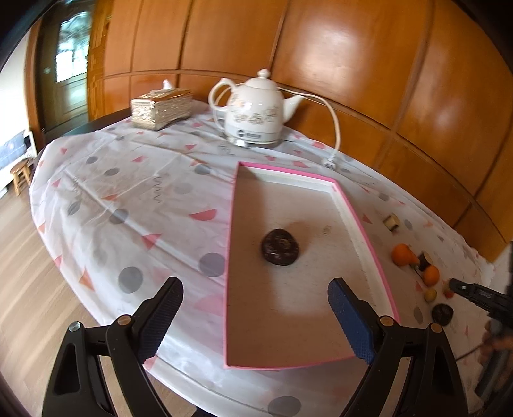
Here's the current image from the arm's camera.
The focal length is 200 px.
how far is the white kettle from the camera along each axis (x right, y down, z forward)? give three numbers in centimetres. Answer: 0.6, -25.3, 39.2
